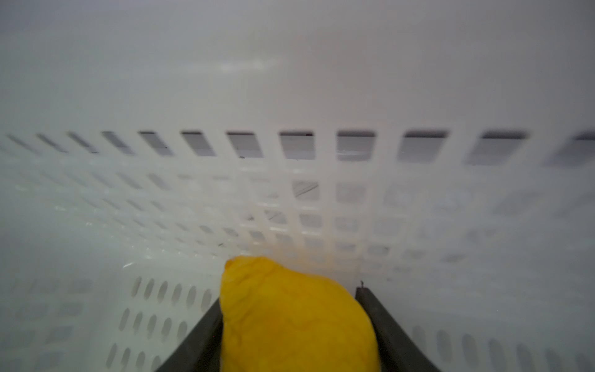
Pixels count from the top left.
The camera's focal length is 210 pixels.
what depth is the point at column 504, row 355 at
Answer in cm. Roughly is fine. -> 8 cm
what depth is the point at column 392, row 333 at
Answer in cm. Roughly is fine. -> 7 cm
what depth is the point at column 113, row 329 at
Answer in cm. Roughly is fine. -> 12 cm
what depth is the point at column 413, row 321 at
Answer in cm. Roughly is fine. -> 9 cm
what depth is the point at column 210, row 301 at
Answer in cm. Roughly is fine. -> 11 cm
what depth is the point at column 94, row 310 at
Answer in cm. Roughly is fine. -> 11 cm
